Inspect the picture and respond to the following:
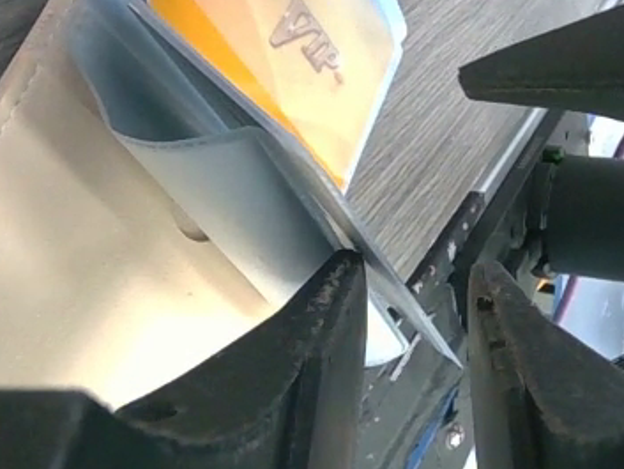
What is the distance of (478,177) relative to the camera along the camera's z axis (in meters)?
0.333

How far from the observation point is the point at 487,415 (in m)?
0.092

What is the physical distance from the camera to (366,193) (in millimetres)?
247

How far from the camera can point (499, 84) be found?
193 millimetres

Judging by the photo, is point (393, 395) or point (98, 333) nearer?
point (98, 333)

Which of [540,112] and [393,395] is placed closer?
[393,395]

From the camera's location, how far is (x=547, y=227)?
366 millimetres

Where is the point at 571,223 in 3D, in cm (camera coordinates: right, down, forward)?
(12.7, -0.5, 35.9)

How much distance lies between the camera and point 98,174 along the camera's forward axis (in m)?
0.150

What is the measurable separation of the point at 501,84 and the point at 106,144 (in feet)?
0.326

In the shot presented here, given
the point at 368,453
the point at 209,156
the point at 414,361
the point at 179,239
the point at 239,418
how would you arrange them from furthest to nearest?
the point at 414,361 → the point at 368,453 → the point at 179,239 → the point at 209,156 → the point at 239,418

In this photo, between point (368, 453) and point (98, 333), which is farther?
point (368, 453)

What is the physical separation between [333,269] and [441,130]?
171 mm

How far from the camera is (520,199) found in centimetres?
35.7

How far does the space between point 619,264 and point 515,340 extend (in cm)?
28.6

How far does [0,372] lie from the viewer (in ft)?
0.450

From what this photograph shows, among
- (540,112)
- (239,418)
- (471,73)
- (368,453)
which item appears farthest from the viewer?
(540,112)

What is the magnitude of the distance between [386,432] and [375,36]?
143 millimetres

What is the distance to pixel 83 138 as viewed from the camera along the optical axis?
146 millimetres

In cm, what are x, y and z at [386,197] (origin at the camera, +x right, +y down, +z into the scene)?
(2.6, -1.3, 25.8)

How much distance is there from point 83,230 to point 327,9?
8.5 cm

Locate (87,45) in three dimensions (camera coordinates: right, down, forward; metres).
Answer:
(-0.039, -0.034, 0.140)

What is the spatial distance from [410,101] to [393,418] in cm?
11.6
